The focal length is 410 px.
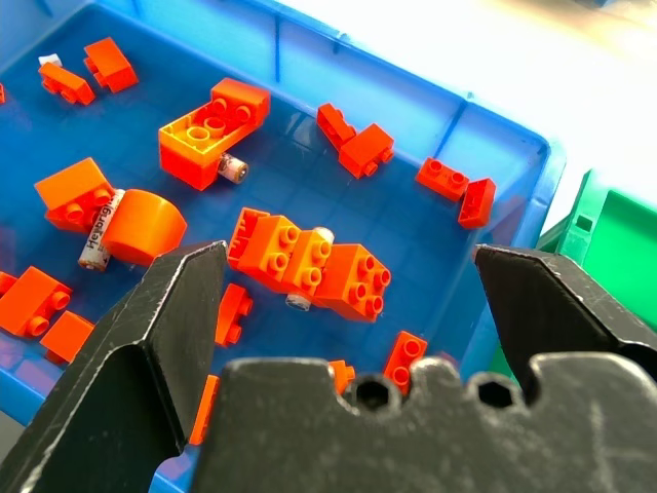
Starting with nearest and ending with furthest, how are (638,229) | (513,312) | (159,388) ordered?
(159,388)
(513,312)
(638,229)

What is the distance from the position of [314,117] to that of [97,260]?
6.31 inches

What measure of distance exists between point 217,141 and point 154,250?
0.243 ft

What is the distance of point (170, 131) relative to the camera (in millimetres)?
226

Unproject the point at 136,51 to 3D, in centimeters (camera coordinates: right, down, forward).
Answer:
(-13.0, -13.5, 27.9)

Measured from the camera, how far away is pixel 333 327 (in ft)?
0.71

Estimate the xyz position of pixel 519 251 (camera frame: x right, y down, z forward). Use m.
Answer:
(0.041, 0.001, 0.084)

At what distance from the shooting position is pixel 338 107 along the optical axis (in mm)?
263

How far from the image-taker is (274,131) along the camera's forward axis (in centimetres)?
26.6

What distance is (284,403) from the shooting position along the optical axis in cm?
4.8

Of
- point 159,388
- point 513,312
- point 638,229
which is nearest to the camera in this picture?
point 159,388

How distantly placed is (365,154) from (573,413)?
0.22 m

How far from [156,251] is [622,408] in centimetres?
19.8

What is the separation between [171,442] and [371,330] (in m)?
0.16

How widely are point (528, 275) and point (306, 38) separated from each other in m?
0.21

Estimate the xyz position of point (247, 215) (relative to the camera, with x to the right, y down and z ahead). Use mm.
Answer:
(-40, -16, 216)

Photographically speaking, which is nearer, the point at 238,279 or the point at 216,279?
the point at 216,279

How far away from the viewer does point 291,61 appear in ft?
0.83

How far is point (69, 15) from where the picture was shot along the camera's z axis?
283mm

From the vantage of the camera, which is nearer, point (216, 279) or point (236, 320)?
point (216, 279)

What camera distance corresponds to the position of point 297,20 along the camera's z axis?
0.23 m

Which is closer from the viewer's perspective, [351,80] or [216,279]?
[216,279]

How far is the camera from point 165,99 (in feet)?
0.88
